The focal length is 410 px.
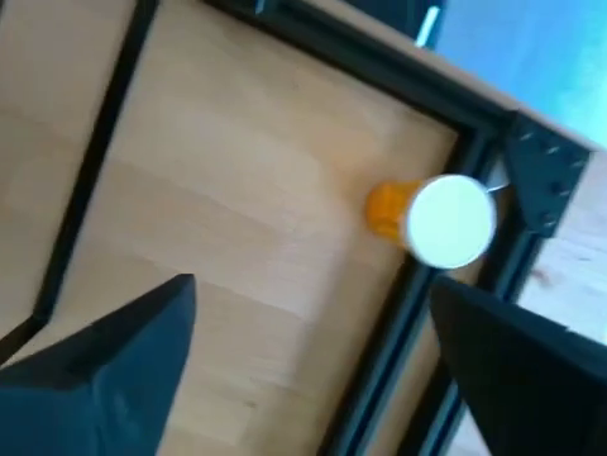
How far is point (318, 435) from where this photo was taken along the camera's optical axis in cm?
26.8

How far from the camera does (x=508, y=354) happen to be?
0.264ft

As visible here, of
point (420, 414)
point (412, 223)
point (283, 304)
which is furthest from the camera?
point (420, 414)

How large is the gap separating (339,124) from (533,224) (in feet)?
0.445

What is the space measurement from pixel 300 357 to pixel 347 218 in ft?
0.308

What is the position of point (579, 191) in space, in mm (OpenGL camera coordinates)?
(192, 25, -297)

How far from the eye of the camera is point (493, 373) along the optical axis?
0.279 feet

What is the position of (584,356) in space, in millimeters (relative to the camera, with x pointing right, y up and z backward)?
(44, -20, -66)

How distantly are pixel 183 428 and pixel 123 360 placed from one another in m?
0.214

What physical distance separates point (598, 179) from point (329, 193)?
19.7 cm

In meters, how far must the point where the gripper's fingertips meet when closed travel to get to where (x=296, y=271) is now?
0.146

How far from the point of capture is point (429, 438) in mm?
275

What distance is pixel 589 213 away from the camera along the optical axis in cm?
30.1

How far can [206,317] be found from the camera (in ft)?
0.803

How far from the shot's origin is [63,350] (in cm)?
6.3

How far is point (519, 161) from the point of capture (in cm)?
25.4

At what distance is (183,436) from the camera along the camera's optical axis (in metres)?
0.247

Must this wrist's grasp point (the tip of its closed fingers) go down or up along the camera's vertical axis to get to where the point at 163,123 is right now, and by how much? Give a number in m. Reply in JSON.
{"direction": "up", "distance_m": 0.077}

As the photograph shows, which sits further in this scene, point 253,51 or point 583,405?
point 253,51

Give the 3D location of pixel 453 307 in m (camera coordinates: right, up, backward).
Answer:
(0.035, -0.019, -0.099)

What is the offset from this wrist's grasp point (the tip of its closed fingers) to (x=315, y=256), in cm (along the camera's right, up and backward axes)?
(0.5, 0.0, -14.7)

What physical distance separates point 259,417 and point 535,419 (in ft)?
0.703

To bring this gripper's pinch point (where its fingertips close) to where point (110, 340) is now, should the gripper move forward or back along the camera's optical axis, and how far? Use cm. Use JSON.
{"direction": "back", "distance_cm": 4.3}

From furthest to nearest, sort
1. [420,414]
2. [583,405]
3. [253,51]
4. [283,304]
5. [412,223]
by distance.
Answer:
1. [420,414]
2. [283,304]
3. [253,51]
4. [412,223]
5. [583,405]

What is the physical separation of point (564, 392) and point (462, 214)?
5.59 inches

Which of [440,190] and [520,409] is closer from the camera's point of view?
[520,409]

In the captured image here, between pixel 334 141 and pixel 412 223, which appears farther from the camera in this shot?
pixel 334 141
